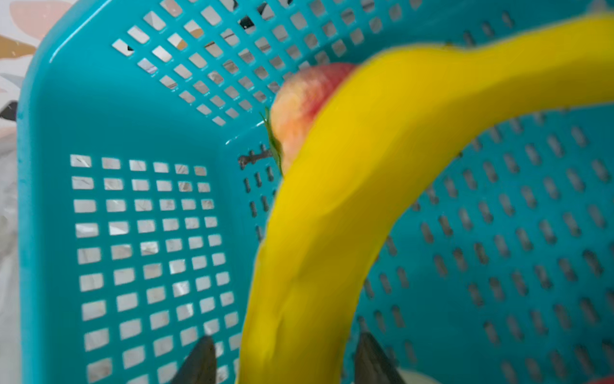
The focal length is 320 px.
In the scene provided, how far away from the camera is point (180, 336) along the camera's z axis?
15.5cm

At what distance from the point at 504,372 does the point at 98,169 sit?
0.199 meters

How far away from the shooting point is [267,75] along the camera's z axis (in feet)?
0.586

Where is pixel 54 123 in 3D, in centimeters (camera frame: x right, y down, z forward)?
(-11.6, -3.0, 14.0)

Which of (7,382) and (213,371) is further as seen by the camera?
(7,382)

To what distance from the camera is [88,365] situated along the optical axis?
0.123 m

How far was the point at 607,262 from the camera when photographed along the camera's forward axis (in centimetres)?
13.9

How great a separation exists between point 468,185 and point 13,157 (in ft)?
1.455

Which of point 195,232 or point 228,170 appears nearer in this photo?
point 195,232

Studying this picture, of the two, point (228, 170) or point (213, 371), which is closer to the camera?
point (213, 371)

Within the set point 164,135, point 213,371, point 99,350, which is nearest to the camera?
point 213,371

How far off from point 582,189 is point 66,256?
0.703ft

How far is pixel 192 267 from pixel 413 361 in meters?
0.116

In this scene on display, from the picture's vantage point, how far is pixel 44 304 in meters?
0.118

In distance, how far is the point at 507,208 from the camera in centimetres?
15.2

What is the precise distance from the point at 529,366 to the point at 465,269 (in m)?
0.041

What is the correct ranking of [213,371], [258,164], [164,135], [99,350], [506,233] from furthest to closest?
[258,164]
[164,135]
[506,233]
[99,350]
[213,371]

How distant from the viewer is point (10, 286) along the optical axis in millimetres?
311

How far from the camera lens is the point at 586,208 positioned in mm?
142

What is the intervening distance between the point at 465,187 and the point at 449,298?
4.9 cm

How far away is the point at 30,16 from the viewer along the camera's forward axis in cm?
21.5

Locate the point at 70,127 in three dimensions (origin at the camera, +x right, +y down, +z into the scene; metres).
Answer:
(-0.112, -0.029, 0.144)

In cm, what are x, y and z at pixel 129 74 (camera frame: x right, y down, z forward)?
(-8.9, -5.5, 15.4)
